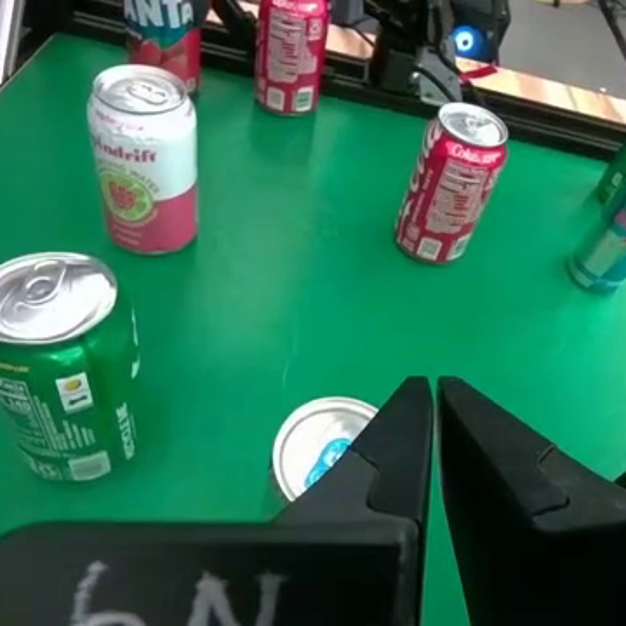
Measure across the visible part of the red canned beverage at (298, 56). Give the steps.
Real size ≈ 6.2 cm
Edges: (258, 55), (324, 58)
Apparent size = √((324 − 258)² + (58 − 55)²) = 66 px
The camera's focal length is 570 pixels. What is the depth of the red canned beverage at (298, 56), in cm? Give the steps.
Distance from the camera = focal length × real size / apparent size = 570 × 6.2 / 66 = 53.5 cm
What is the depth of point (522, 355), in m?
0.450
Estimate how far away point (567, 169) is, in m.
0.650
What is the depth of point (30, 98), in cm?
50.9
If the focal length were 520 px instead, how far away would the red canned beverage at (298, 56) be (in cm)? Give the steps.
Distance from the camera = focal length × real size / apparent size = 520 × 6.2 / 66 = 48.8 cm
